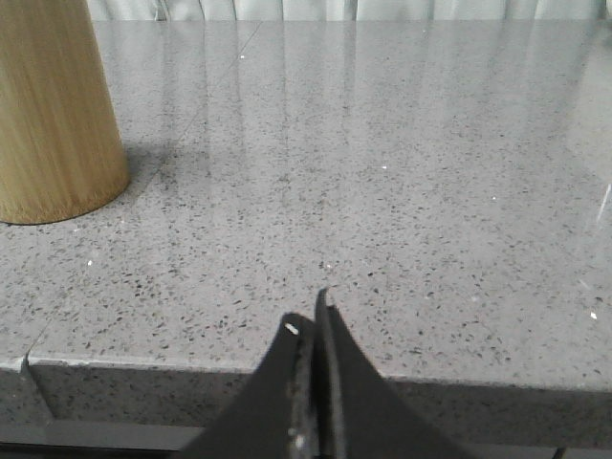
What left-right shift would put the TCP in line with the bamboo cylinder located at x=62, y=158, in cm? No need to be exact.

13cm left

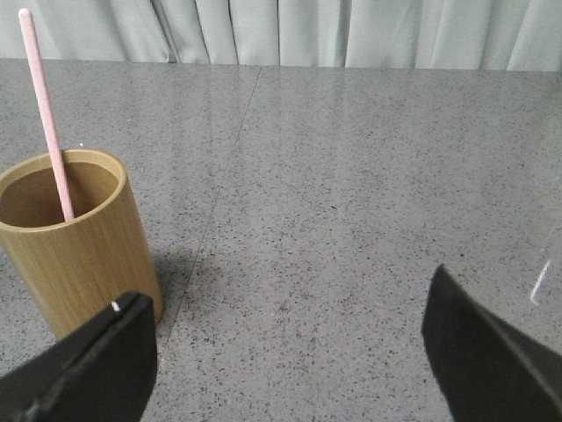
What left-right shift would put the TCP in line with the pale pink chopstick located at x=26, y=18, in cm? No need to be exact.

16cm left

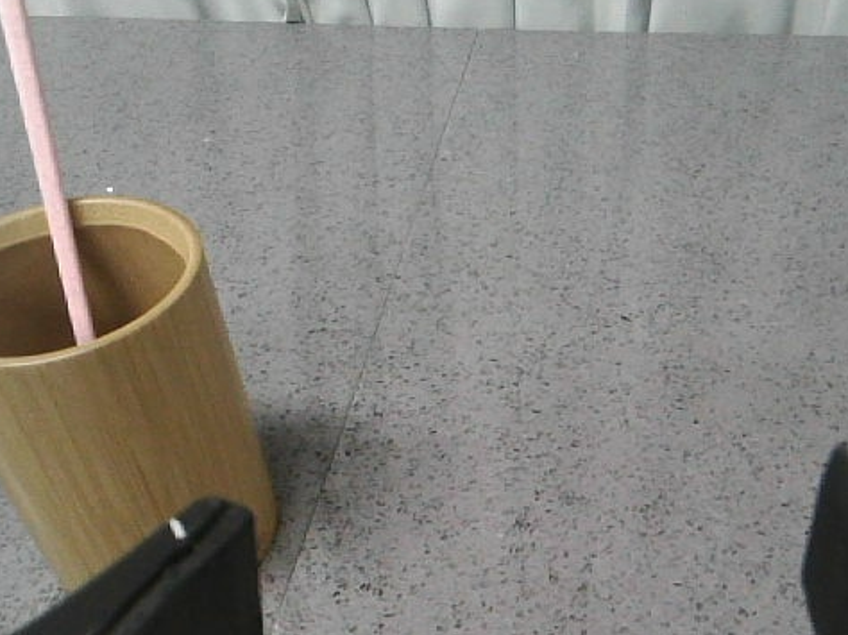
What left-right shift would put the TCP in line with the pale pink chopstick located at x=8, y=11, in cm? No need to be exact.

16cm left

